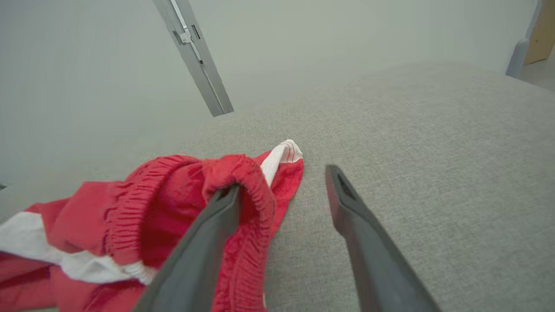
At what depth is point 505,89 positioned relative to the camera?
0.813ft

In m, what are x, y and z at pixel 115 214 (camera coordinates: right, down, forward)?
(-0.083, 0.030, 0.107)

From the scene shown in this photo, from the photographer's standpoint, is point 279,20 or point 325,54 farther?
point 325,54

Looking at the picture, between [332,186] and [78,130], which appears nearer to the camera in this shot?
[332,186]

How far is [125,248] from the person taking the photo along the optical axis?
0.10 meters

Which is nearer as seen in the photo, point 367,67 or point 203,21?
point 203,21

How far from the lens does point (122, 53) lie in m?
0.57

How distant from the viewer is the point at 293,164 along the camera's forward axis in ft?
0.70

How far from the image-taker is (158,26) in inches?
21.41

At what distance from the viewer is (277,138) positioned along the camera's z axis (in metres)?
0.28

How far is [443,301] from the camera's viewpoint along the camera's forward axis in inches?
4.65

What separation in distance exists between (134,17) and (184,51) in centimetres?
13.6

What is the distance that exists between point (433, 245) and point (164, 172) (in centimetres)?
17.5

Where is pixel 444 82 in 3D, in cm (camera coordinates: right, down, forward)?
(23.0, -10.0, 29.0)

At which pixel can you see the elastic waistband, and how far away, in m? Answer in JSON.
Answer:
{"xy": [243, 173], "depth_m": 0.093}

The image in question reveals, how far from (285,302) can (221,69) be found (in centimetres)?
61.9

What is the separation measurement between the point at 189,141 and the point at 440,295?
1.081 ft

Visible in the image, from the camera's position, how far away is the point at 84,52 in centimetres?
56.3
